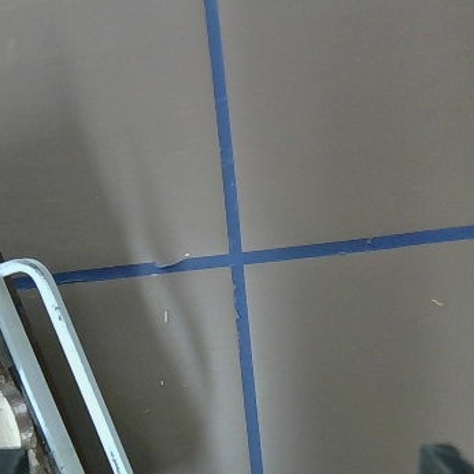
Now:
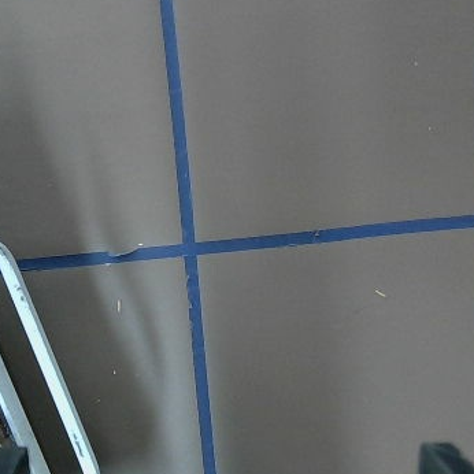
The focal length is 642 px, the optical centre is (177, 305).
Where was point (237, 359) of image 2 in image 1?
[286, 371]
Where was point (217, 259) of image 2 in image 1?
[264, 269]
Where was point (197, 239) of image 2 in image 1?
[244, 248]
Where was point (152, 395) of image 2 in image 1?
[200, 405]
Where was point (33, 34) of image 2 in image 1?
[79, 49]
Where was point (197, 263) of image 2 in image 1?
[245, 273]
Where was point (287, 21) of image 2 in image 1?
[335, 22]
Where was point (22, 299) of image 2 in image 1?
[60, 318]
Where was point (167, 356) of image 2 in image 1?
[215, 367]
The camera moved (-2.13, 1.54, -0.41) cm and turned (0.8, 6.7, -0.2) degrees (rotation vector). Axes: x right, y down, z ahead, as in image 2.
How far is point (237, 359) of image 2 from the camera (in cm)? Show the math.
Same point in image 1: (286, 371)
Lens distortion: small
Without the rotation = (286, 371) rotated by (-0.8, -6.7, 0.2) degrees = (210, 379)
Parallax in x = 210 - 237 = -27 px
Pixels from centre = 210 - 177 = 33 px
Depth = (focal length * move right - pixels from centre * move ahead) / parallax = (642 * (-2.13) - 33 * (-0.41)) / (-27) = (-1367.46 - (-13.53)) / (-27) = -1353.93 / (-27) = 50.1 cm
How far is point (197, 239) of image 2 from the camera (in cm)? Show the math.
Same point in image 1: (244, 248)
Lens distortion: small
Without the rotation = (244, 248) rotated by (-0.8, -6.7, 0.2) degrees = (169, 257)
Parallax in x = 169 - 197 = -28 px
Pixels from centre = 169 - 177 = -8 px
Depth = (focal length * move right - pixels from centre * move ahead) / parallax = (642 * (-2.13) - (-8) * (-0.41)) / (-28) = (-1367.46 - 3.28) / (-28) = -1370.74 / (-28) = 49.0 cm
